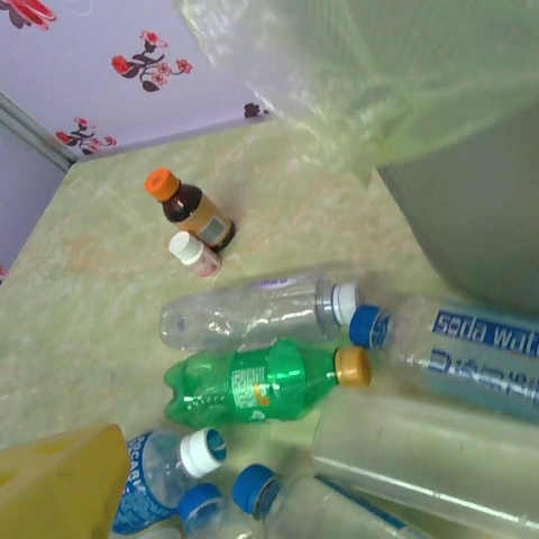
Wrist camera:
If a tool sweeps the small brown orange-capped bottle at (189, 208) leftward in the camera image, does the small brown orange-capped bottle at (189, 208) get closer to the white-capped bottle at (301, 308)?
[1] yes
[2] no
2
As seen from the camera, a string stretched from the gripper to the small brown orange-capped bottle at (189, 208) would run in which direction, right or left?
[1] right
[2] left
2
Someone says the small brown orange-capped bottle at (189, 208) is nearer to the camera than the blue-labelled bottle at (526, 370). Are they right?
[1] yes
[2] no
2
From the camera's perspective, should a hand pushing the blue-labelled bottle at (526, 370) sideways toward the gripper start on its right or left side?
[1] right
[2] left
1
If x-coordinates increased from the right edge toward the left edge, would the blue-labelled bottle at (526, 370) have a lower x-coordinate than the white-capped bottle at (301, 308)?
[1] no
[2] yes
2
